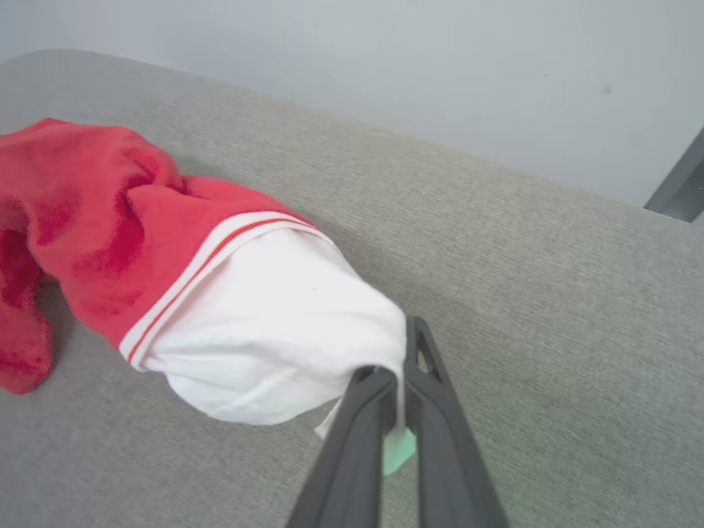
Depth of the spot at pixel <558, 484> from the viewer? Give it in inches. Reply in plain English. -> The camera is separated from the spot at pixel <558, 484> by 6.1in.
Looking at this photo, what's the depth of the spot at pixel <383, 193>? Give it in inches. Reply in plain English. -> In this image, the depth of the spot at pixel <383, 193> is roughly 10.5in.
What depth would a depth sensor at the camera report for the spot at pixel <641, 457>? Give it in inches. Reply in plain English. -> Seen from the camera, the spot at pixel <641, 457> lies at a depth of 6.1in.
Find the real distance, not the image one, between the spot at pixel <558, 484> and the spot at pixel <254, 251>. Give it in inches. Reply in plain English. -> The spot at pixel <254, 251> lies at a distance from the spot at pixel <558, 484> of about 6.6in.
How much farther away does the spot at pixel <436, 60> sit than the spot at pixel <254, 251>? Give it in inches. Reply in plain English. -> Seen from the camera, the spot at pixel <436, 60> lies further off than the spot at pixel <254, 251> by about 12.0in.
